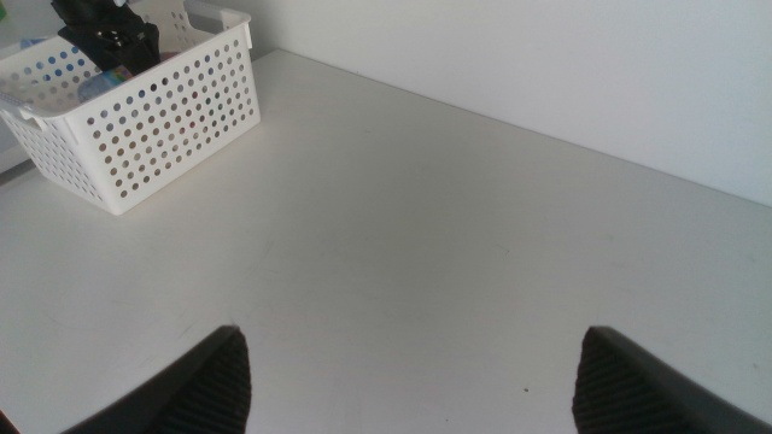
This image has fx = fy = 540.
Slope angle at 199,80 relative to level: 83 deg
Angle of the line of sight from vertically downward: 50 deg
